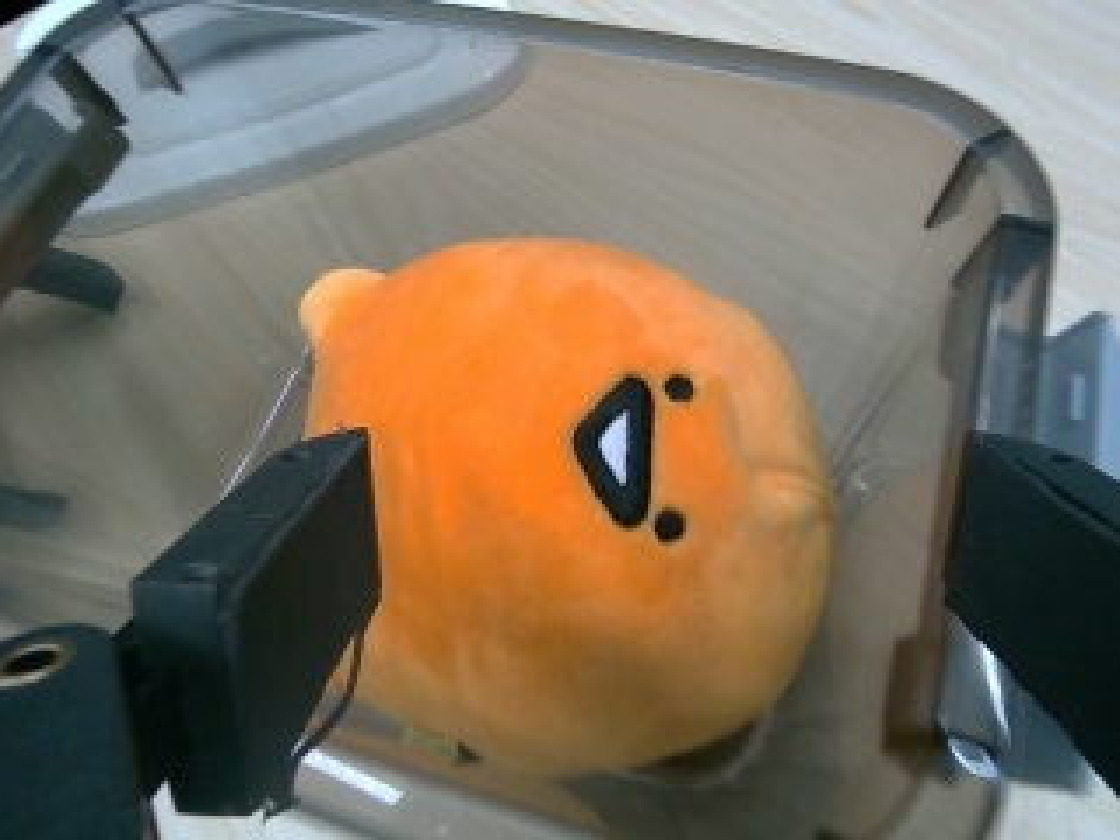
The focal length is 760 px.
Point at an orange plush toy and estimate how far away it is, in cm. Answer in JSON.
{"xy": [554, 509], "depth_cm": 13.7}
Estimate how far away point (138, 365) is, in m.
0.302
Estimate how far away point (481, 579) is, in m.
0.140
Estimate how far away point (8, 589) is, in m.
0.252
